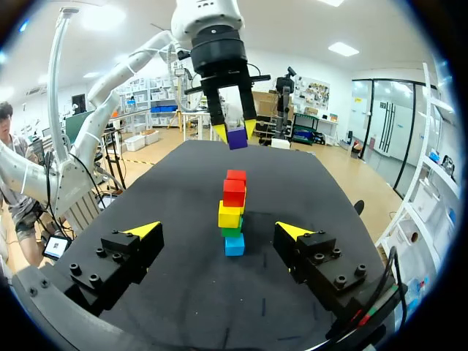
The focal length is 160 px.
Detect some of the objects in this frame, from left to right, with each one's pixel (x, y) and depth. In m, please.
1. white storage bin: [136, 142]; 2.842 m
2. white storage bin: [138, 127]; 3.638 m
3. white storage bin: [151, 138]; 3.216 m
4. green cube: [227, 232]; 0.232 m
5. yellow cube: [229, 217]; 0.213 m
6. red cube: [232, 174]; 0.250 m
7. red cube: [233, 190]; 0.212 m
8. blue cube: [234, 246]; 0.223 m

